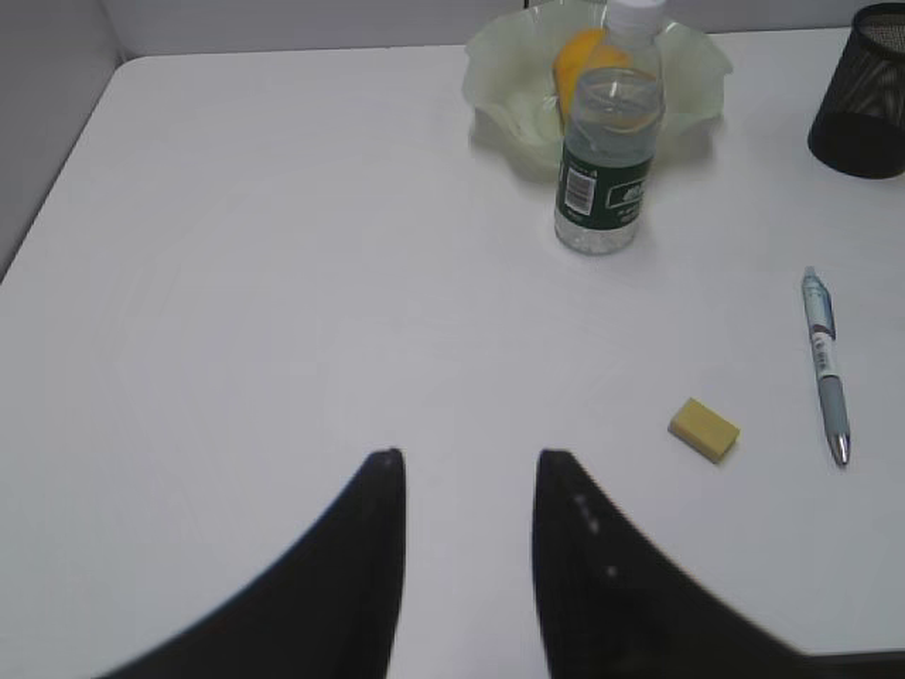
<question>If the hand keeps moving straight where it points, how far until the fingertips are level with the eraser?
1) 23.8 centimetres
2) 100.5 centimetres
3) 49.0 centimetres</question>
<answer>1</answer>
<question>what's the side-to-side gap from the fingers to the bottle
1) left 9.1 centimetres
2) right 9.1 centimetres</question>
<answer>2</answer>
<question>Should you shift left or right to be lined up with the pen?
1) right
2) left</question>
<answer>1</answer>
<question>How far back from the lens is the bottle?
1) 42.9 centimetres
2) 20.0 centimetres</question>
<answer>1</answer>
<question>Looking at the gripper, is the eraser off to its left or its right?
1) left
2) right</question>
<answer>2</answer>
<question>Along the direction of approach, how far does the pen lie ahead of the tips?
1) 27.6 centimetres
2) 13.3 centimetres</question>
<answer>1</answer>
